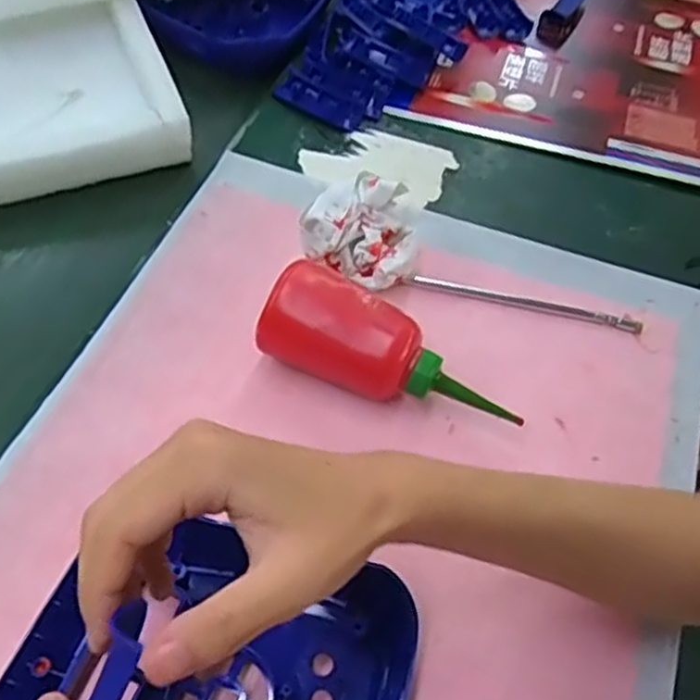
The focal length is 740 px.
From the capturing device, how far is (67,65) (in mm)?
668

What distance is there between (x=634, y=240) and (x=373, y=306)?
26.1 cm

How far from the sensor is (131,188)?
61.5cm

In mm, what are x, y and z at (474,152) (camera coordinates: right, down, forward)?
(108, -171, 649)

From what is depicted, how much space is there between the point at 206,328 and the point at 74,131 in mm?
229

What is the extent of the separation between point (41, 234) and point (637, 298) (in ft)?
1.529

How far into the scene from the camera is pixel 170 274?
53.6 cm

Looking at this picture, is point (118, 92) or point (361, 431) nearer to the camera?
point (361, 431)

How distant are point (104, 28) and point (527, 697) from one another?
64.8cm

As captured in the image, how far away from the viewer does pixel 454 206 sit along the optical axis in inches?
23.85

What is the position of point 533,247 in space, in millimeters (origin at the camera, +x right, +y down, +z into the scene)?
(142, -79, 577)

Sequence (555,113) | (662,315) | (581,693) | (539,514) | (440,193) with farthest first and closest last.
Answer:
(555,113) > (440,193) > (662,315) > (581,693) > (539,514)

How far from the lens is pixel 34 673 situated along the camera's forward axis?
347mm

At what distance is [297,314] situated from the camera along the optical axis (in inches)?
18.30

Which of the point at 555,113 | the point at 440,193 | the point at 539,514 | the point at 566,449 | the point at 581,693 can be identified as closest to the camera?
the point at 539,514

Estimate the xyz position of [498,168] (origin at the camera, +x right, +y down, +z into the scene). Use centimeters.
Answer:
(12.6, -15.3, 63.3)

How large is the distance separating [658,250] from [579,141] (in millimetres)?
126

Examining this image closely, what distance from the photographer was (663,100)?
69.9cm

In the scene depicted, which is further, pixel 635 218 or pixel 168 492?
pixel 635 218

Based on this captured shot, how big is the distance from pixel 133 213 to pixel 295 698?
1.363ft

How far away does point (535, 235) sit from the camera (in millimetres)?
583

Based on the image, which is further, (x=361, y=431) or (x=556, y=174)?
(x=556, y=174)

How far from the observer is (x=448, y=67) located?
694 mm
